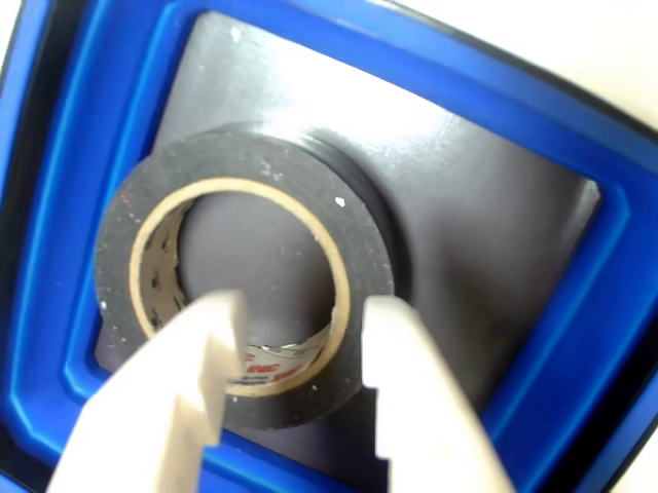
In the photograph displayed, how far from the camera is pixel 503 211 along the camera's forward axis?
0.148 meters

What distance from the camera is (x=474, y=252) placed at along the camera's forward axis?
154 millimetres

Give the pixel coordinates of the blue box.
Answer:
[608,266]

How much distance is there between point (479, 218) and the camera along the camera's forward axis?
15.0 centimetres

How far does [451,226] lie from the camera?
15.3 centimetres

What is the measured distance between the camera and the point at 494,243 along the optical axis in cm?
15.2

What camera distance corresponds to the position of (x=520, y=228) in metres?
0.148
